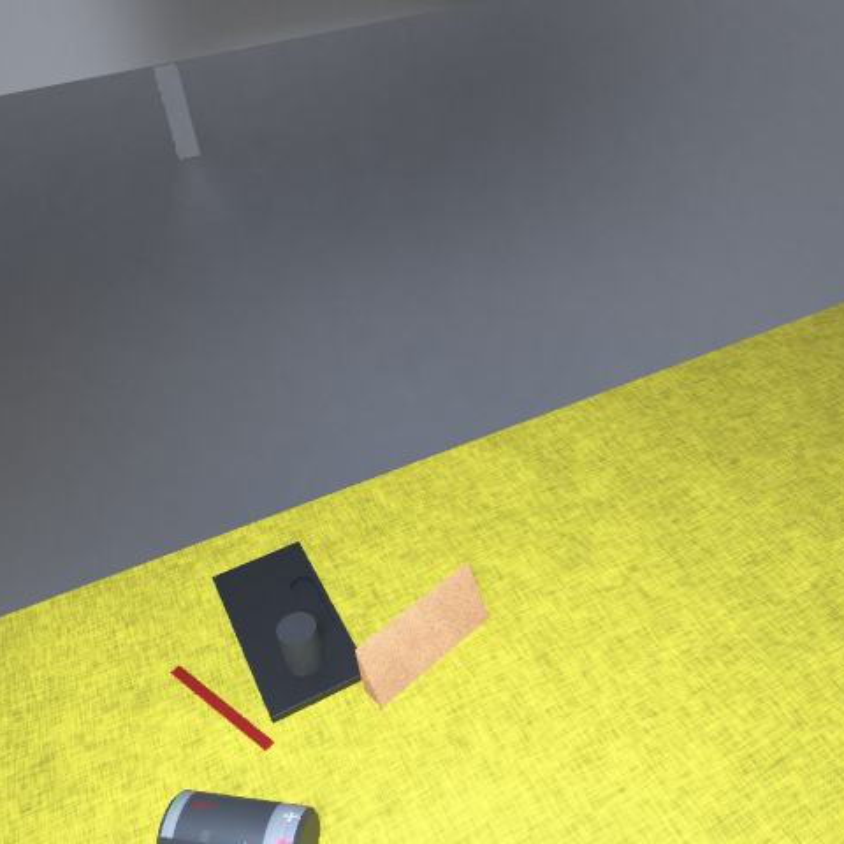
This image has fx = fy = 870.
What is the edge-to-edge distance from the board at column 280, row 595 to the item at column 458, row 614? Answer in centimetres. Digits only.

0.9

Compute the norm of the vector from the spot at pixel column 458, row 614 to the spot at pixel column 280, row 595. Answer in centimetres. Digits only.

20.7

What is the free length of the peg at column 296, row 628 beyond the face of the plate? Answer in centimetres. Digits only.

5.3

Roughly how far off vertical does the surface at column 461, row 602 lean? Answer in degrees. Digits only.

22

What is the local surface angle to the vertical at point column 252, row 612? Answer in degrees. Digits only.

90

